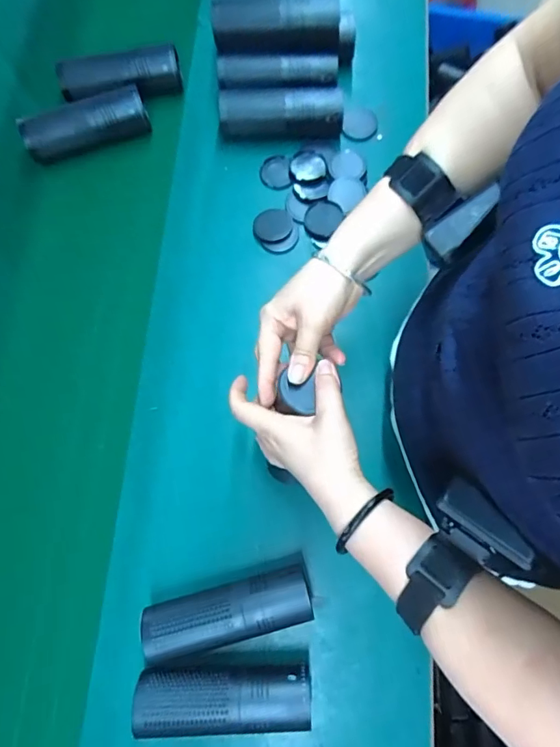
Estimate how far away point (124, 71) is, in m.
0.61
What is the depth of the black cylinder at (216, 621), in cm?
46.9
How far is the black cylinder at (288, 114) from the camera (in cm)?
62.8
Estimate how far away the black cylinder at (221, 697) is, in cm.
45.3
